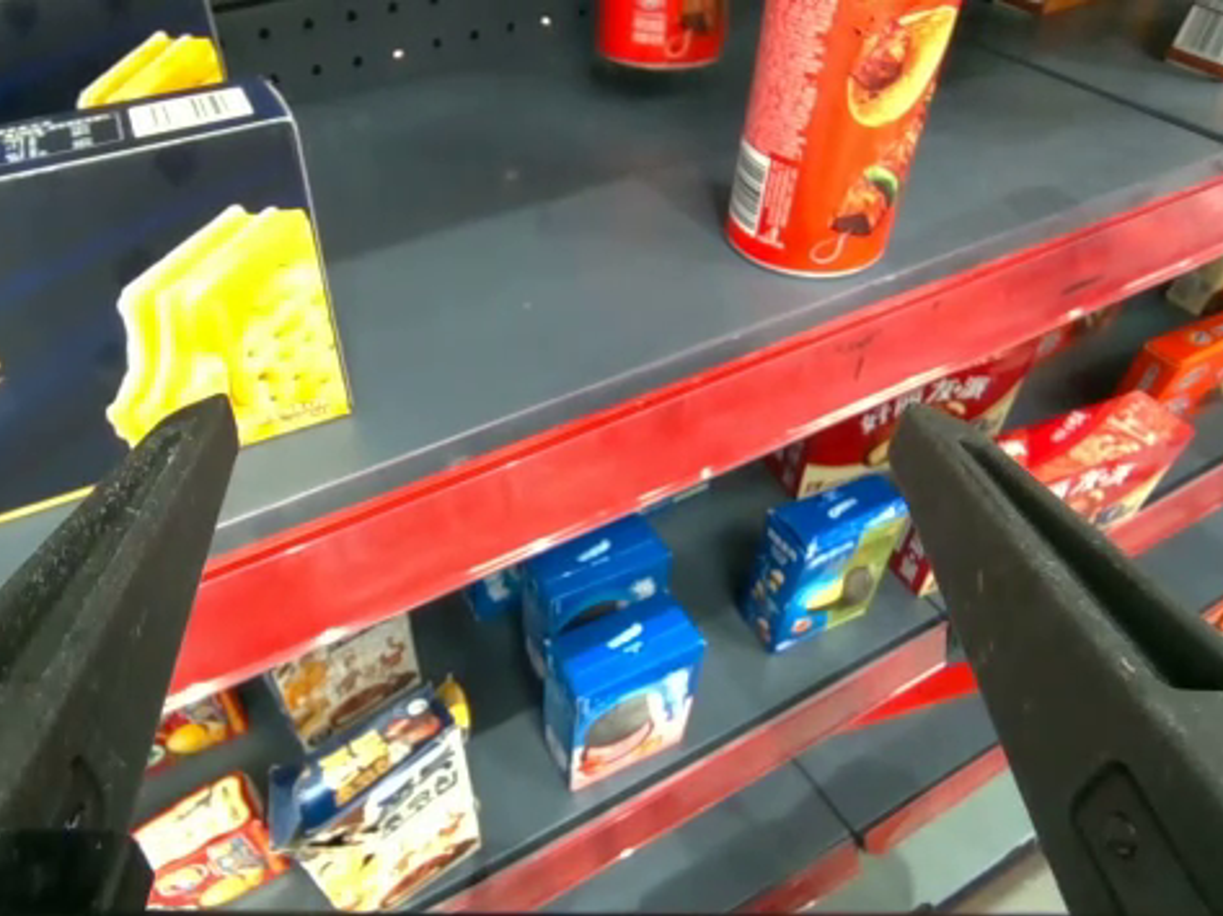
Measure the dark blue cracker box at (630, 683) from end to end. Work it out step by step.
True span ≈ 11.5 cm
Edge pixels: (546, 722), (703, 650)
Apparent span = √((703 − 546)² + (722 − 650)²) = 173 px
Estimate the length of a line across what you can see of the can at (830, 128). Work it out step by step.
True span ≈ 6.1 cm
Edge pixels: (748, 113), (914, 145)
Apparent span = √((914 − 748)² + (145 − 113)²) = 169 px
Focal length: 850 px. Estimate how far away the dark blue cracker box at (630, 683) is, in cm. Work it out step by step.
Distance from the camera = focal length × true span ÷ apparent span = 850 × 11.5 ÷ 173 = 56.5 cm
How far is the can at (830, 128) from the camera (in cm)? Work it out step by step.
Distance from the camera = focal length × true span ÷ apparent span = 850 × 6.1 ÷ 169 = 30.7 cm
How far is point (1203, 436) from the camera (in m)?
0.823
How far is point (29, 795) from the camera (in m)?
0.070
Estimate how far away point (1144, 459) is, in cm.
69.2
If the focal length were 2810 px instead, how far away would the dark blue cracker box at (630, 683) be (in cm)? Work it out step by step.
Distance from the camera = focal length × true span ÷ apparent span = 2810 × 11.5 ÷ 173 = 186.8 cm
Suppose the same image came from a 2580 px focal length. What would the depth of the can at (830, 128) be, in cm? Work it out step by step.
Distance from the camera = focal length × true span ÷ apparent span = 2580 × 6.1 ÷ 169 = 93.1 cm
